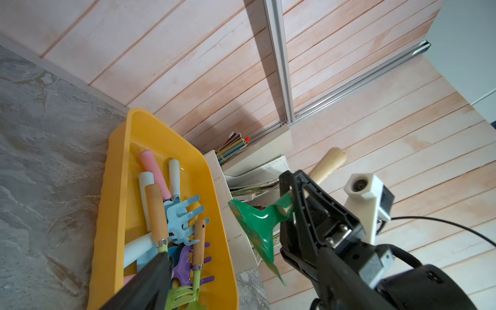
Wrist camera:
Query: Is the TCP nearer the shallow yellow plastic tray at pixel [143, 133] or the round-ended wooden handle at pixel [333, 159]?
Options: the round-ended wooden handle | the shallow yellow plastic tray
Result: the round-ended wooden handle
